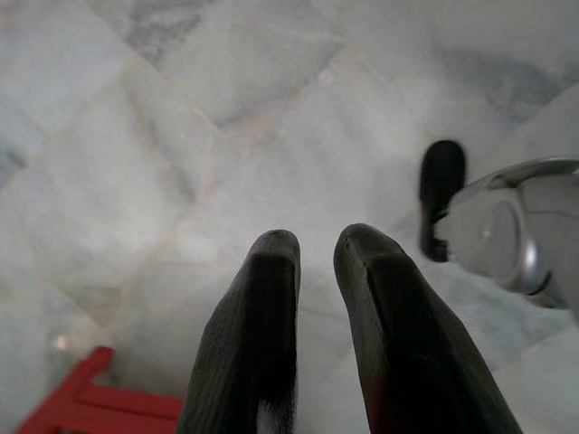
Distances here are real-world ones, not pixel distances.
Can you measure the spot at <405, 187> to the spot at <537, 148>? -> 215 millimetres
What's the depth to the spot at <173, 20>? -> 622 millimetres
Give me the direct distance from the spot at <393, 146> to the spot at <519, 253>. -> 400 millimetres
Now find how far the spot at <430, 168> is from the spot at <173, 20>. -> 502 millimetres
